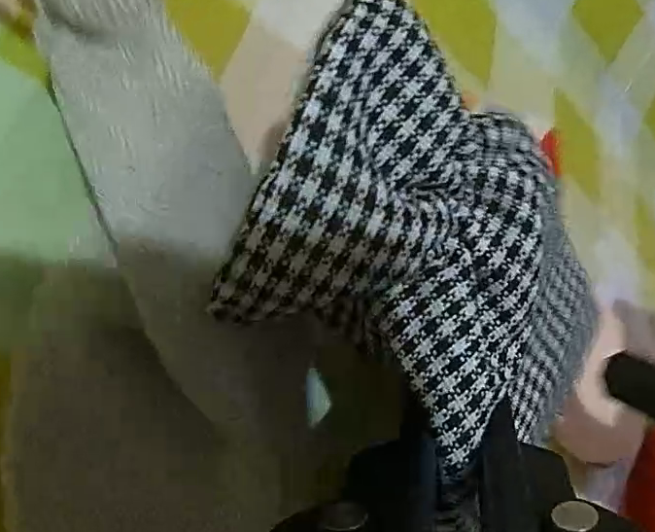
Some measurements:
Relative to the camera, the surface at [40, 478] sits at a depth of 0.105 m.
The surface at [463, 492] is at a depth of 0.107 m.
distance from the surface at [67, 214] to the surface at [463, 492] is roughly 0.097 m
The distance from the camera to the surface at [67, 214] is 0.119 m.
The estimated depth of the surface at [155, 499] from the camera is 0.120 m.
From the camera, the surface at [179, 17] is more distant than the surface at [28, 371] by 0.034 m.
Relative to the camera, the surface at [14, 246] sits at a depth of 0.111 m.
The distance of the surface at [179, 17] from the surface at [14, 246] is about 0.072 m.
